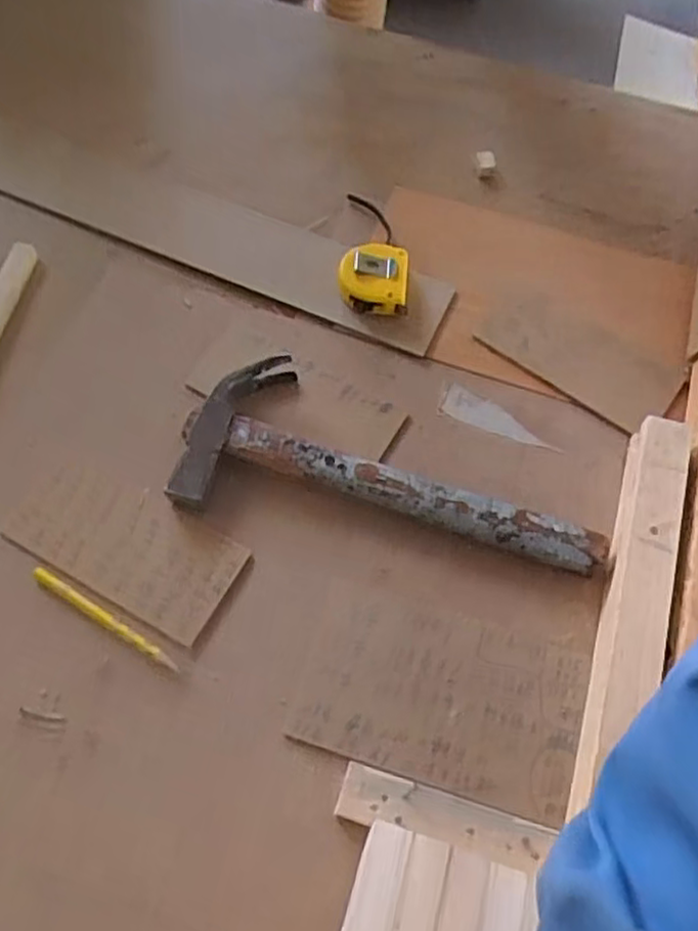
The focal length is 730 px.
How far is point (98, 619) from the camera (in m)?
0.467
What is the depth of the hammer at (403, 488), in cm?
51.0
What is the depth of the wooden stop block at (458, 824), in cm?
42.2
